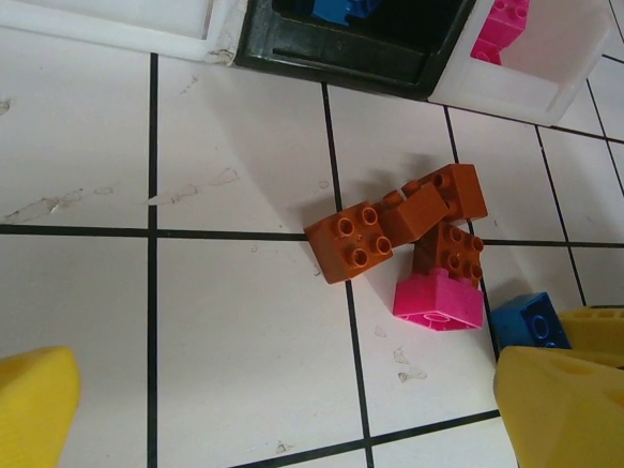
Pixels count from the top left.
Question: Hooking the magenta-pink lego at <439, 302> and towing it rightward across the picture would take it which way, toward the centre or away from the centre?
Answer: Away from the centre.

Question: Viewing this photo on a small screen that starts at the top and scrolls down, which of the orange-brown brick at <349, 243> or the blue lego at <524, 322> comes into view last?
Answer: The blue lego.

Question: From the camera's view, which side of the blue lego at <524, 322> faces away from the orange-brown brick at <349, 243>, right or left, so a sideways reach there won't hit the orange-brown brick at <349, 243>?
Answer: Right.

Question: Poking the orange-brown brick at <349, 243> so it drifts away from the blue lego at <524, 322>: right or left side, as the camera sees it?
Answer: Right.

